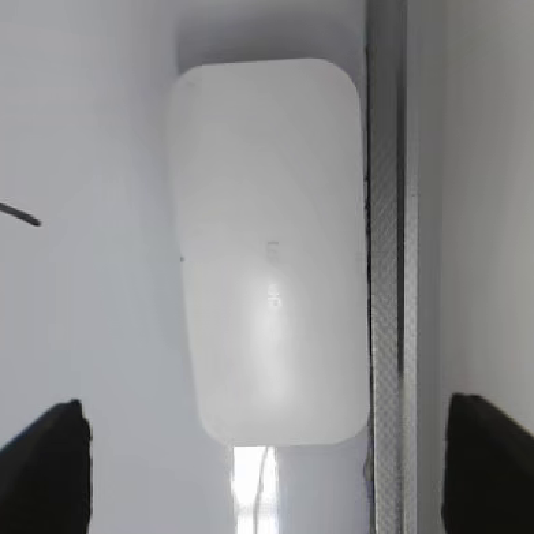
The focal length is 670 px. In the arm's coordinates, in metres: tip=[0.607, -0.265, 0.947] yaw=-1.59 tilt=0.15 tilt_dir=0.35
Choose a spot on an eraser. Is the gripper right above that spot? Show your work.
Eraser: pixel (271, 253)
Going straight down, the gripper lands at: (275, 283)
Offset right in the picture ~ -0.001 m
Offset up in the picture ~ 0.011 m
Picture right, in the arm's axes = (cos(yaw), sin(yaw)) = (cos(-1.59), sin(-1.59)) = (-0.019, -1.000)
Picture up, in the arm's axes = (-sin(yaw), cos(yaw)) = (1.000, -0.019)
Move = offset right * picture right + offset up * picture up = -0.001 * (-0.019, -1.000) + 0.011 * (1.000, -0.019) = (0.011, 0.001) m
Target = tip + move = (0.607, -0.265) + (0.011, 0.001) = (0.618, -0.264) m
Distance to move = sqrt(0.011**2 + 0.001**2) = 0.011 m
Lined up (within 0.02 m)? 0.011 < 0.02, so yes
